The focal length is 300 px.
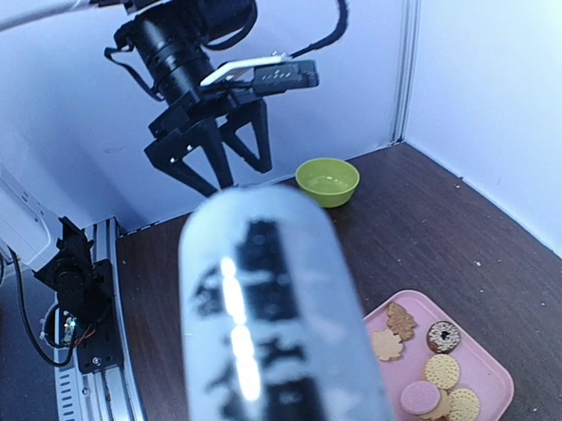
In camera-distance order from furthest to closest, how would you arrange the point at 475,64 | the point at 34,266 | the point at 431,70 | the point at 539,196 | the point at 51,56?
the point at 431,70
the point at 475,64
the point at 539,196
the point at 51,56
the point at 34,266

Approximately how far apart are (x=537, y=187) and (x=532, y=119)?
0.431 ft

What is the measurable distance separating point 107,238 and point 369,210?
49.1cm

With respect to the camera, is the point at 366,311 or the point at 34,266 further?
the point at 366,311

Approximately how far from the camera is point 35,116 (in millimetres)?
358

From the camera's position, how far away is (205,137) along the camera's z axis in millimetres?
212

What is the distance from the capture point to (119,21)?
1.145 feet

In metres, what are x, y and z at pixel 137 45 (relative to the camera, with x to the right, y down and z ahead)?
(-0.142, -0.156, 0.231)

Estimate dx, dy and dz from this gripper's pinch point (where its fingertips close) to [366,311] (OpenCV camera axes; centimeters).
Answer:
(10.6, 8.3, 28.0)

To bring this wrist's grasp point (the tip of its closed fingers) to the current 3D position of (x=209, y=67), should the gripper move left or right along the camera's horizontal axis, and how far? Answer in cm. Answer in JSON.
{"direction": "left", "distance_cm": 7.2}

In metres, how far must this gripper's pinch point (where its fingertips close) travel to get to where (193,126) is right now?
0.18

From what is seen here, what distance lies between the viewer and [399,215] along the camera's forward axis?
0.51 meters

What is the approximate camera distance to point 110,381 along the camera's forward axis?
0.962ft

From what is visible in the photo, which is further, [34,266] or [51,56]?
[51,56]

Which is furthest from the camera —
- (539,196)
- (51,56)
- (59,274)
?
(539,196)

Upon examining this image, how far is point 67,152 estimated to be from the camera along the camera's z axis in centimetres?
42.3

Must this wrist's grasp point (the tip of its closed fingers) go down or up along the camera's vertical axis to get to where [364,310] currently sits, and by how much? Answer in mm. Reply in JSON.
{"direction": "down", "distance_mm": 81}

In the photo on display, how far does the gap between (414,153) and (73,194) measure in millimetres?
757

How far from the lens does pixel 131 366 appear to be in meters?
0.32

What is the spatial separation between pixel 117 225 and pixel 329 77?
21.01 inches

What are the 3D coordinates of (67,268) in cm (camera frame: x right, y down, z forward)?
(-25.2, 7.0, 27.6)

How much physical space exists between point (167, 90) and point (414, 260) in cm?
40.8

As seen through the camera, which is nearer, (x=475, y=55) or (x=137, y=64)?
(x=137, y=64)

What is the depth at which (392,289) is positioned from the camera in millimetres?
396

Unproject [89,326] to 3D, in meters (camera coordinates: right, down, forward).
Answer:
(-0.279, 0.168, 0.337)

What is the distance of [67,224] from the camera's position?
30.4cm

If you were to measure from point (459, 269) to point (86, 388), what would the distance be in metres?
0.57
